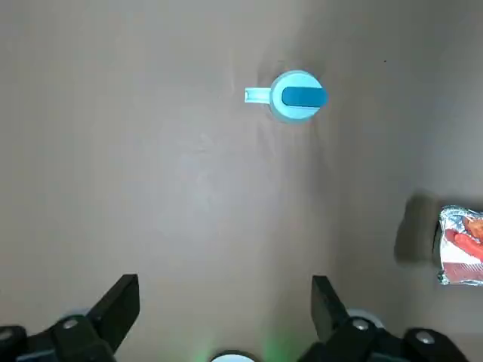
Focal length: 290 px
* **the light-blue cap at (296, 96) left-right relation to gripper:** right
* **remaining stroke from the jaw tips to the light-blue cap at (296, 96) (centimeters):** 20.4
